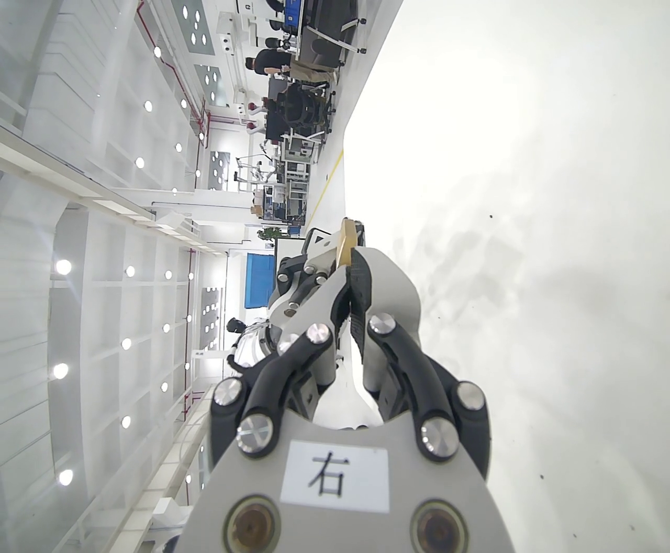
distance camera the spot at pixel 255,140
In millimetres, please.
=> ~5684 millimetres.
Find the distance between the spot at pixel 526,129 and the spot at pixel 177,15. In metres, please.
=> ~6.829 metres.
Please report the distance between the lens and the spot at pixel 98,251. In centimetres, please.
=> ~338.4 centimetres.
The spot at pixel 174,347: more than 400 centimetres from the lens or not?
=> Yes.
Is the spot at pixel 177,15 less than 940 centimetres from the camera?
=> Yes.
